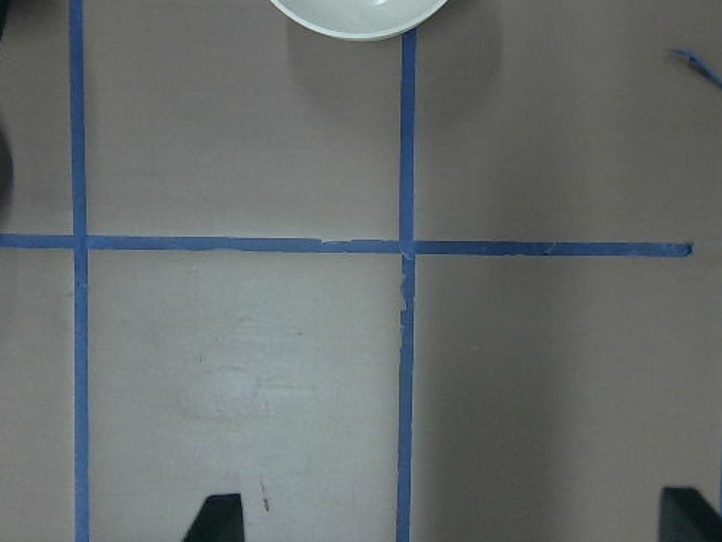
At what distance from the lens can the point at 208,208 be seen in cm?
50.4

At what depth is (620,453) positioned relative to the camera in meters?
0.497

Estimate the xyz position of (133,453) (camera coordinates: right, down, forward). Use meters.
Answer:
(-0.171, 0.138, 0.522)

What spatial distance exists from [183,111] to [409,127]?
0.166 meters

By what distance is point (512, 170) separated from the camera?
0.487m

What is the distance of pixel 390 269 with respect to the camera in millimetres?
498

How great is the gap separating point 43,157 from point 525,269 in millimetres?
364

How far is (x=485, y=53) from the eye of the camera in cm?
48.2

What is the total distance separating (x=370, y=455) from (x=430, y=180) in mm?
210

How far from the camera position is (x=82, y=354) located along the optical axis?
20.40 inches

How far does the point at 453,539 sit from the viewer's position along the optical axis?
1.677 ft

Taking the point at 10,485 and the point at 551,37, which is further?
the point at 10,485

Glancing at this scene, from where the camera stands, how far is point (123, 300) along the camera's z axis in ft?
1.683

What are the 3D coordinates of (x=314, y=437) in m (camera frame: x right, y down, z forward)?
(-0.034, 0.125, 0.512)

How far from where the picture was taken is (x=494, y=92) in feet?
1.586

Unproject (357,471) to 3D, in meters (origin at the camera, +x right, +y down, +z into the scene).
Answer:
(-0.002, 0.151, 0.512)

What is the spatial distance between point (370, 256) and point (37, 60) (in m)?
0.282

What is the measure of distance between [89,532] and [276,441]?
0.526 feet

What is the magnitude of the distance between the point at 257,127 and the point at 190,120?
0.162ft

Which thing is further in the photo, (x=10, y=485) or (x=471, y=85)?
(x=10, y=485)

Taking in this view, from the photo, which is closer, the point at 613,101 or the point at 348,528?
the point at 613,101
